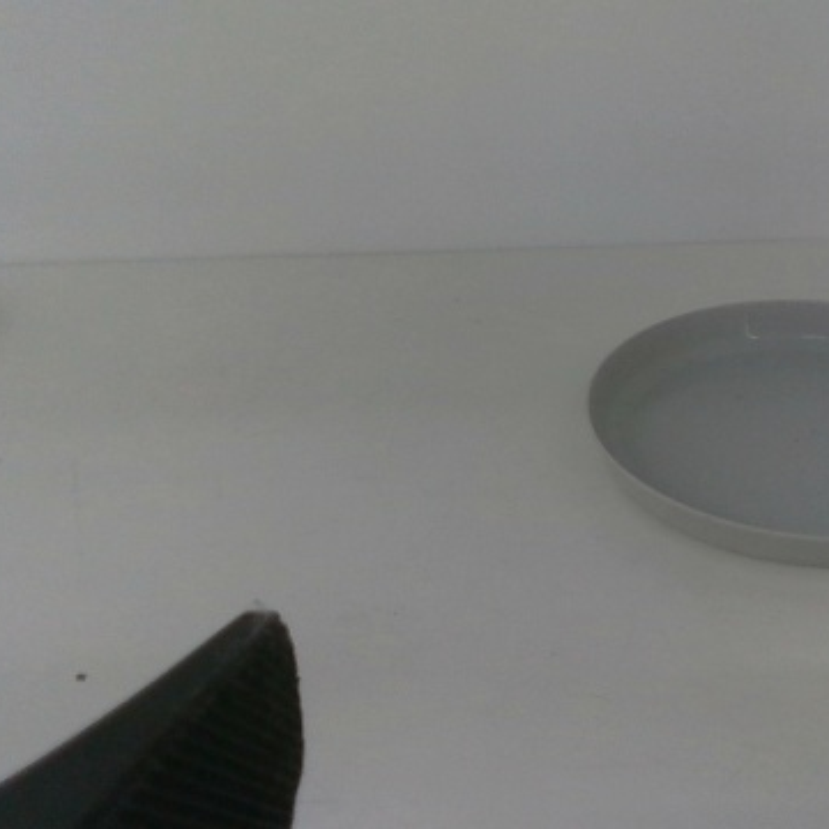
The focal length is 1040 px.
Operator: Check whether the grey bowl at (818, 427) lies right of the TCP. Write 1 for yes and 0 for no.
Robot: 1
Operator: How far forward along the approach axis does the grey bowl sit relative to the gripper's fingertips? A rough figure will do. Reply in plain English.
Robot: Along where the gripper points, the separation between its tips and the grey bowl is 314 millimeters.
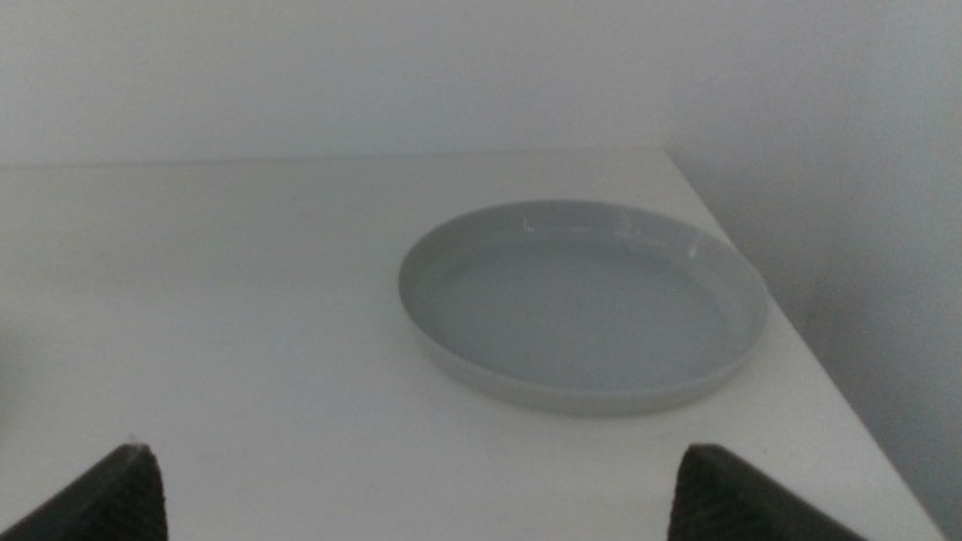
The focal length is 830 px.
Operator: Check whether the grey bowl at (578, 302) lies right of the TCP. Write 1 for yes and 0 for no.
Robot: 1
Operator: How far forward along the approach axis does the grey bowl sit relative to the gripper's fingertips? A rough figure will do. Reply in plain English.
Robot: Along where the gripper points, the separation between its tips and the grey bowl is 311 millimeters.
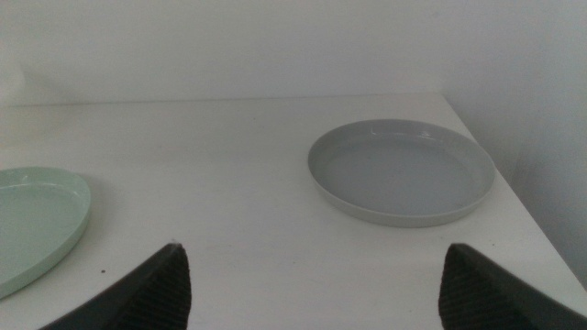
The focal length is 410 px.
Operator: Check whether the light grey bowl at (401, 170) lies right of the TCP. Write 1 for yes and 0 for no.
Robot: 1
Operator: How far forward along the approach axis does the light grey bowl at (401, 170) sit relative to the gripper's fingertips? A rough figure will do. Reply in plain English.
Robot: Along where the gripper points, the separation between its tips and the light grey bowl at (401, 170) is 309 millimeters.
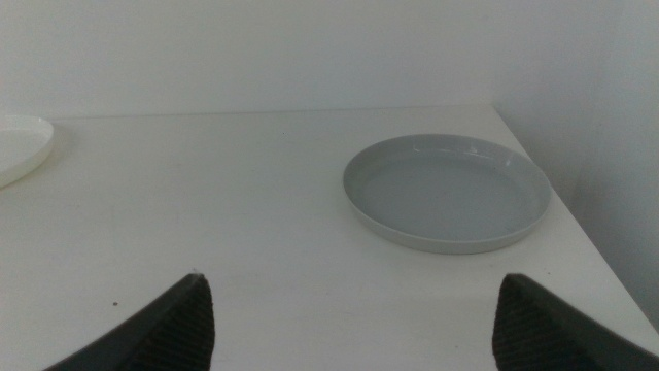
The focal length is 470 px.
Operator: Check whether the grey bowl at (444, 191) lies right of the TCP. Write 1 for yes and 0 for no.
Robot: 1
Operator: How far forward along the approach axis does the grey bowl sit relative to the gripper's fingertips? A rough figure will do. Reply in plain English.
Robot: Along where the gripper points, the separation between its tips and the grey bowl is 313 millimeters.
